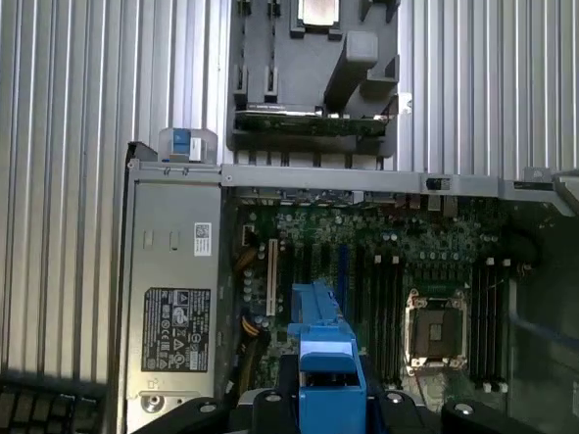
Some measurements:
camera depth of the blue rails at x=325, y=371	109 millimeters
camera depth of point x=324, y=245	447 millimeters
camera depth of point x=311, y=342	116 millimeters
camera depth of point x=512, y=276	457 millimeters
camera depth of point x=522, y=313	445 millimeters
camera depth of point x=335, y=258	453 millimeters
